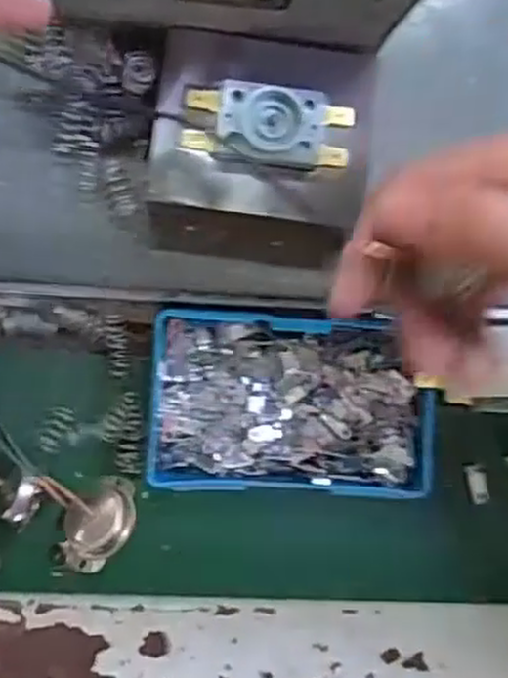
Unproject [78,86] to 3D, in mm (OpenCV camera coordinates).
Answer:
(-67, -96, 271)

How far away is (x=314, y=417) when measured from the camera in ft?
1.055

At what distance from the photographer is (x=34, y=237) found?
287 millimetres

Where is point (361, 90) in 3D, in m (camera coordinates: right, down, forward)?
(0.041, -0.094, 0.273)

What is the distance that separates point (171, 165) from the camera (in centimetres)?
26.4

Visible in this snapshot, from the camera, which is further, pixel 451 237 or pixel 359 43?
pixel 359 43

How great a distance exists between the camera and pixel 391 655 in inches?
13.32

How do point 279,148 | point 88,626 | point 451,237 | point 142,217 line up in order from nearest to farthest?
point 451,237, point 279,148, point 142,217, point 88,626

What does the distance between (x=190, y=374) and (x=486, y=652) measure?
0.178 metres

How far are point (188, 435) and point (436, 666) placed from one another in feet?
0.488

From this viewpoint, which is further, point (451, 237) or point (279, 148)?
point (279, 148)

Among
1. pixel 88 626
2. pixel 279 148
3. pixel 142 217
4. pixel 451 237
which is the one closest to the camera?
pixel 451 237

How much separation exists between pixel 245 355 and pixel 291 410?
3.1 cm

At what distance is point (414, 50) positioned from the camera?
300 mm

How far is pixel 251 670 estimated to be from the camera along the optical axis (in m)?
0.331

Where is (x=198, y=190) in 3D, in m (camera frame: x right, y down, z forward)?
(-0.020, -0.054, 0.265)

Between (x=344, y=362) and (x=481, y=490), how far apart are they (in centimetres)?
8.5

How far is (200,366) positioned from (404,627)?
144 mm

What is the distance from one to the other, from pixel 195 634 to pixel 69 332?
0.137 metres

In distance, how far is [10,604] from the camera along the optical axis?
1.034 feet

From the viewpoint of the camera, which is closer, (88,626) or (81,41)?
(81,41)

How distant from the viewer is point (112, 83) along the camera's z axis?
0.269m

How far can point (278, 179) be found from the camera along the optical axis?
0.266 m
